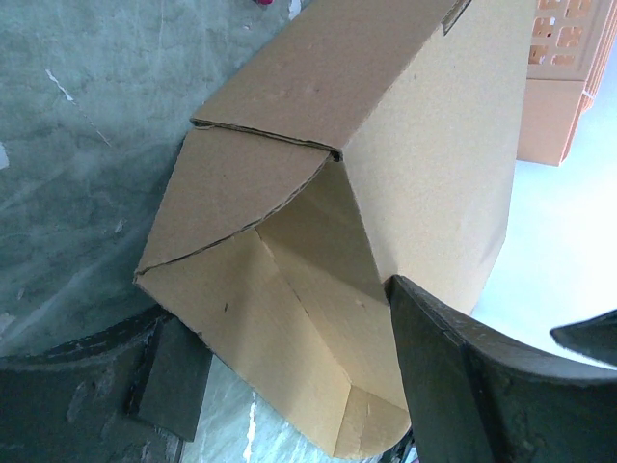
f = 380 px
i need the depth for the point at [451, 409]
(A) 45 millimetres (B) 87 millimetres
(B) 87 millimetres
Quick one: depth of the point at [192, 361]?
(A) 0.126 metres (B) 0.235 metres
(A) 0.126 metres
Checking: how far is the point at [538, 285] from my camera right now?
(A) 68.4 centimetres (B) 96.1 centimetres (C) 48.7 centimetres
(A) 68.4 centimetres
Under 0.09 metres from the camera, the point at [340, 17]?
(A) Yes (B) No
(B) No
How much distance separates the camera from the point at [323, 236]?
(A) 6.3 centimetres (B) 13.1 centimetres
(B) 13.1 centimetres
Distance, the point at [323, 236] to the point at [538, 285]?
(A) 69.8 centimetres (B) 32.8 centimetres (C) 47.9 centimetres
(A) 69.8 centimetres
